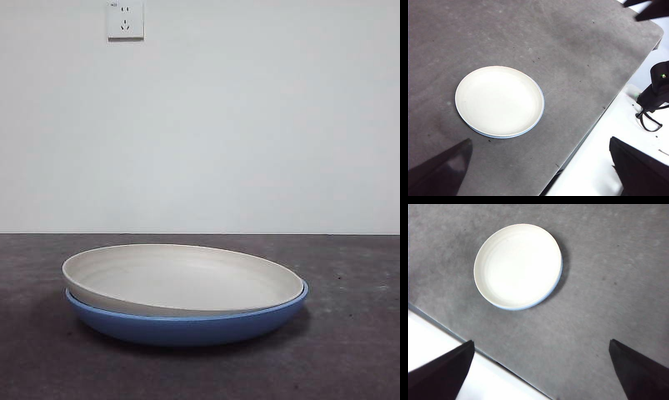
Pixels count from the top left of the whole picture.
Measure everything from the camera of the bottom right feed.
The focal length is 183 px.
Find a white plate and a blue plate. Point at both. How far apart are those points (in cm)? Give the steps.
White plate: at (517, 264), depth ~ 43.3 cm
Blue plate: at (554, 285), depth ~ 37.8 cm
Difference in the image plane ~ 10.0 cm
Depth difference = 43.3 - 37.8 = 5.5 cm
Total distance = sqrt(difference in the image plane**2 + depth difference**2) = sqrt(10.0**2 + 5.5**2) = 11.4 cm
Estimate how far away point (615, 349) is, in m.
0.112
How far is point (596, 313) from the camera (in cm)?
36.3
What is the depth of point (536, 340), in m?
0.379
